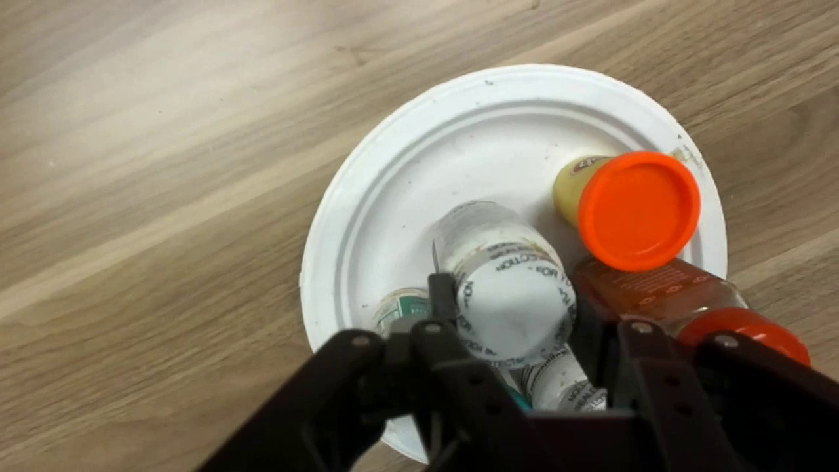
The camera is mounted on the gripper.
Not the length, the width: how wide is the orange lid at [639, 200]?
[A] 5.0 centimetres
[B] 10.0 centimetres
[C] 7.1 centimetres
A
